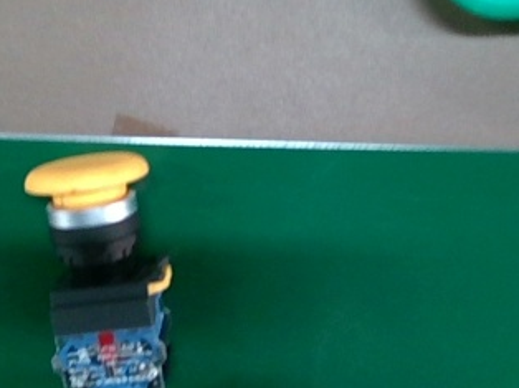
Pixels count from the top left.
The physical length of the yellow-capped button @ (85, 180) comes to roughly 39 millimeters.
